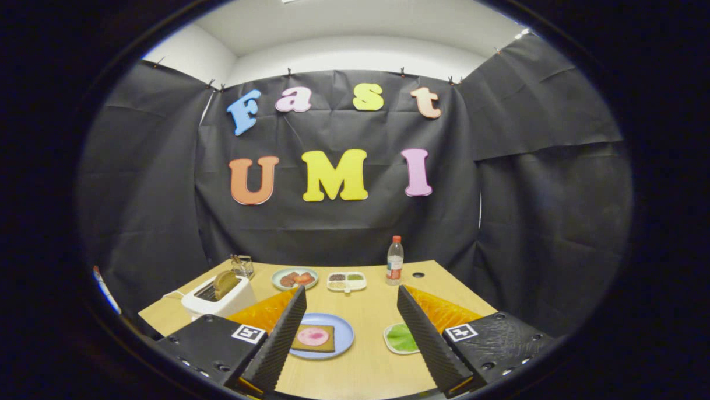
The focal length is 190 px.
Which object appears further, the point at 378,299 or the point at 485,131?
the point at 485,131

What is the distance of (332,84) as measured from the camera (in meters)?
1.031

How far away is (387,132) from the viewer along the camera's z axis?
1.055 m

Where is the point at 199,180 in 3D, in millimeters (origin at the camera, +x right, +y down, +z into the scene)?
(-998, -156, 880)

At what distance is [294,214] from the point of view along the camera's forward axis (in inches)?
39.98

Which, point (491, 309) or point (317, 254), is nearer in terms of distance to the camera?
point (491, 309)

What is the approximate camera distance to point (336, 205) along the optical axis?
1.040 metres

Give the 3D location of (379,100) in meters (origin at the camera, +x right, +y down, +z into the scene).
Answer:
(0.156, -0.735, 1.045)

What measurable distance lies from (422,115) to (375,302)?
1.203m

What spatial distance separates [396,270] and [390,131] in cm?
88.2

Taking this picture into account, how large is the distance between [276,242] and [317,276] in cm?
41.2

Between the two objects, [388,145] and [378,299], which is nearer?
[378,299]

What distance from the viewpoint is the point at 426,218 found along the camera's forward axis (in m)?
1.059

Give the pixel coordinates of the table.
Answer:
[364, 364]

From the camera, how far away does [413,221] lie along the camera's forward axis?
1.054 meters

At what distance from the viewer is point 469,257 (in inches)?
39.12

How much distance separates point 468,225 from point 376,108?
101.3 cm

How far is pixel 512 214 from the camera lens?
731mm
